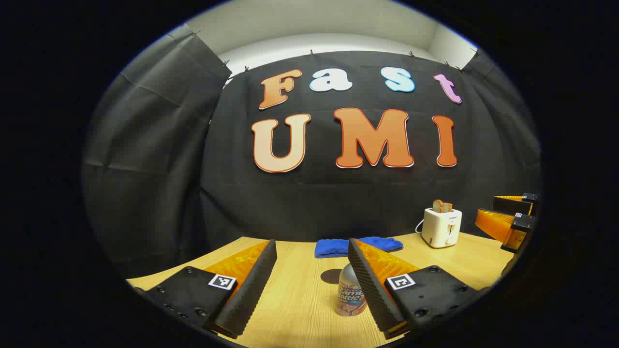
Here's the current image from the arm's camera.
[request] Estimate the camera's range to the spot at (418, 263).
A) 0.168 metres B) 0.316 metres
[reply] B
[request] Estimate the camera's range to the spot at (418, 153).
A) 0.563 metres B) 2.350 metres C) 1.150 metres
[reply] A
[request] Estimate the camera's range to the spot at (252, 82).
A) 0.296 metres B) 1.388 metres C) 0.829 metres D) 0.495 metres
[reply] C
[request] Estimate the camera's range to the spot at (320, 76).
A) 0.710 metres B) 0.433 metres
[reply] A
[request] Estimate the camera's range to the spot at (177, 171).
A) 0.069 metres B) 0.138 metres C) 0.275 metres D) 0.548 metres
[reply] D
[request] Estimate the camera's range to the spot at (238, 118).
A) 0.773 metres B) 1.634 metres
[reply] A
